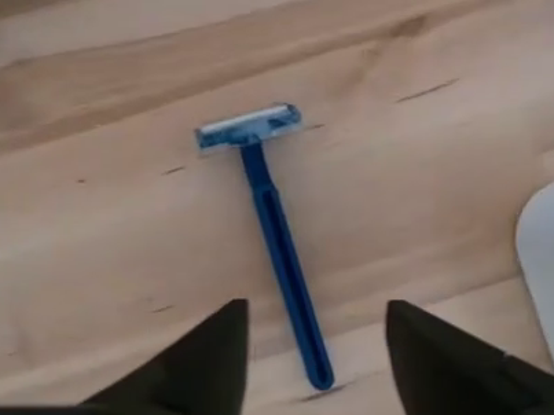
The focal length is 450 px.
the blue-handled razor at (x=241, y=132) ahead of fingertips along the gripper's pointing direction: 8.4 cm.
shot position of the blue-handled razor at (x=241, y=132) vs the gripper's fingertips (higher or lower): Higher.
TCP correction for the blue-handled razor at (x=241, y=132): Left 2.6 cm, then up 3.8 cm.
